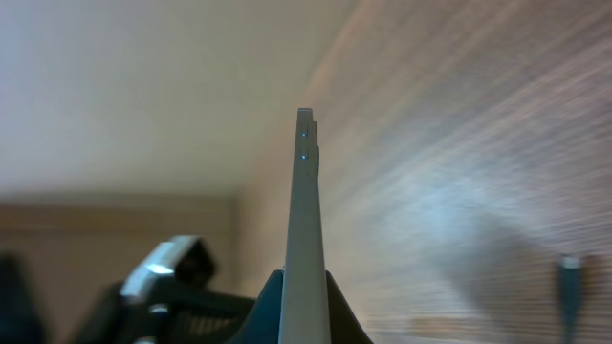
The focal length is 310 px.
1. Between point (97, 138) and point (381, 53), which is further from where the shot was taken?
Point (97, 138) sits farther back.
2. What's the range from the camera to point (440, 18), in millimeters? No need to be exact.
273 mm.
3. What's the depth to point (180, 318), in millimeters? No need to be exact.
It's 171 mm away.
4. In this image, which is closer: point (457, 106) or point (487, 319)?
Pretty sure it's point (487, 319).
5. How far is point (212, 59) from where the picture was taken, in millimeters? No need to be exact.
About 463 mm.
